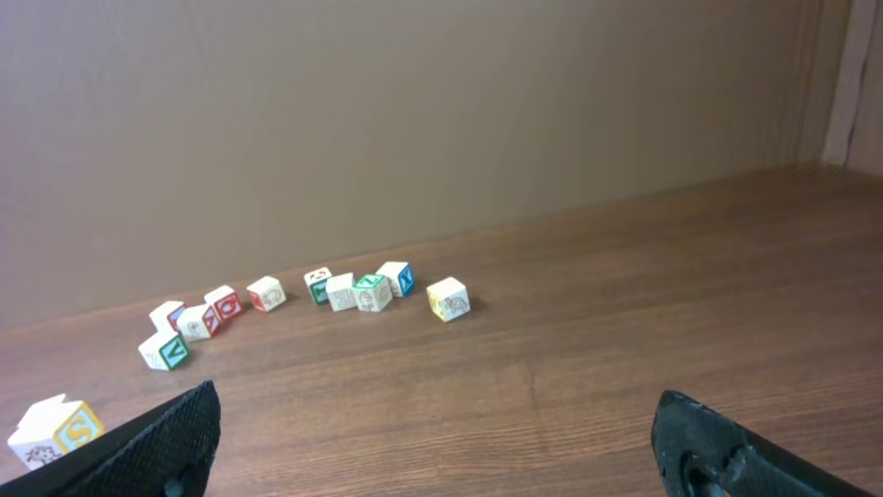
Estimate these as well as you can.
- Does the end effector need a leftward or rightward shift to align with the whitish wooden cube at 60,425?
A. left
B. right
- A.
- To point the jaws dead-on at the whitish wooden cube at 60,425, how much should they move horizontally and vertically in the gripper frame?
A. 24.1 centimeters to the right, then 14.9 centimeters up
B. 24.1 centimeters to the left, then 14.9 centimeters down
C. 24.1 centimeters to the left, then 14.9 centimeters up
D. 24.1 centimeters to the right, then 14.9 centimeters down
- B.
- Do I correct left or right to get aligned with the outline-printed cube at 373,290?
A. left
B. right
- A.
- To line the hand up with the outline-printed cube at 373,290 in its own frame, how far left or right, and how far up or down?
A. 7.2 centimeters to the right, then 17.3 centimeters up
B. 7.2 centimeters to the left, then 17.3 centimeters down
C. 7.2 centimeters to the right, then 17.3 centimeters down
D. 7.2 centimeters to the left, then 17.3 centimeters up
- B.
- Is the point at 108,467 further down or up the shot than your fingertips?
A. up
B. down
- B.
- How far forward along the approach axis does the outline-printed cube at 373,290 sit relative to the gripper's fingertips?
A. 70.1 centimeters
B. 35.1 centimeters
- B.
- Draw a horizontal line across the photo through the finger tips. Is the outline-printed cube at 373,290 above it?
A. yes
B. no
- A.
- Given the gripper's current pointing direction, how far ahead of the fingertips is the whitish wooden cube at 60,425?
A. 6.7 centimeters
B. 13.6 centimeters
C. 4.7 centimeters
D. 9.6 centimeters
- B.
